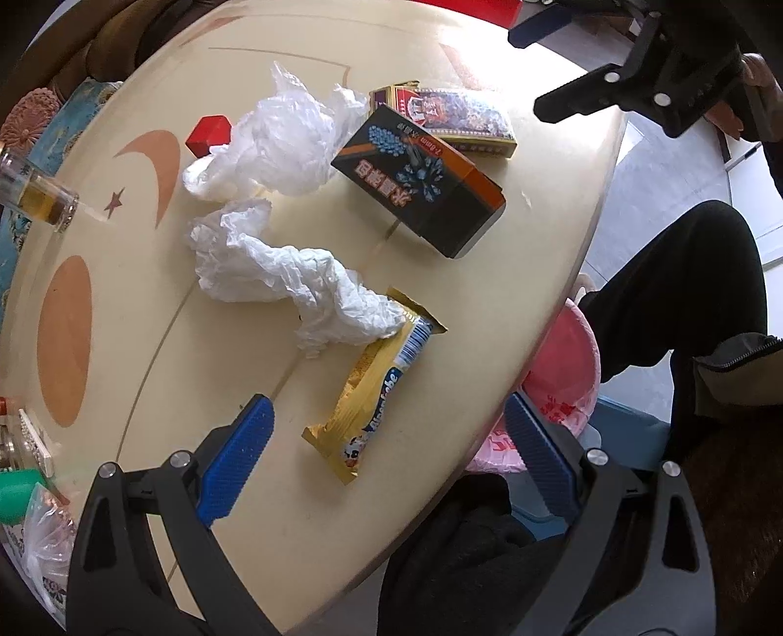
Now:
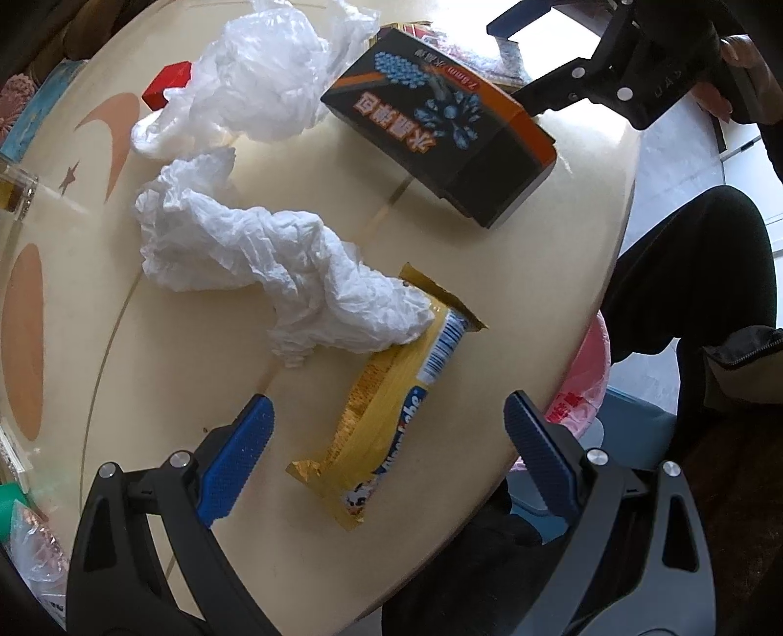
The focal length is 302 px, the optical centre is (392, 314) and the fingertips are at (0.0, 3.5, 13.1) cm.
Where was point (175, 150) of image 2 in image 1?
[221, 194]
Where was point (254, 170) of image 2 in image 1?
[283, 214]
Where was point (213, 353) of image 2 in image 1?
[251, 349]
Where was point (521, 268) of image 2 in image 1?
[481, 287]
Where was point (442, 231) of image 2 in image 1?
[422, 259]
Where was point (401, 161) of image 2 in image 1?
[390, 209]
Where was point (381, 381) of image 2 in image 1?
[370, 363]
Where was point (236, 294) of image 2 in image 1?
[273, 305]
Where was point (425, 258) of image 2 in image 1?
[408, 280]
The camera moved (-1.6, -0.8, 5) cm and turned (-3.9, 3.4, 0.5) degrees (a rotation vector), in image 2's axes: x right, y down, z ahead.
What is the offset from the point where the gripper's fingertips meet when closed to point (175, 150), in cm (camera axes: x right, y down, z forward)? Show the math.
In image 1: (221, 194)
Lens distortion: too large to triangulate
Estimated depth ≈ 11.4 cm
Right of the camera ≈ -11.8 cm
Down from the camera ≈ -9.0 cm
Offset = (right, down, depth) - fingertips = (-11.8, -9.0, 11.4) - (0.0, 3.5, 13.1) = (-11.8, -12.5, -1.7) cm
Between the fingers? no
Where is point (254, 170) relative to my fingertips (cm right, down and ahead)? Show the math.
In image 1: (283, 214)
Lens distortion: too large to triangulate
Estimated depth ≈ 13.0 cm
Right of the camera ≈ -7.0 cm
Down from the camera ≈ -7.4 cm
Offset = (right, down, depth) - fingertips = (-7.0, -7.4, 13.0) - (0.0, 3.5, 13.1) = (-7.0, -10.9, -0.1) cm
Between the fingers? no
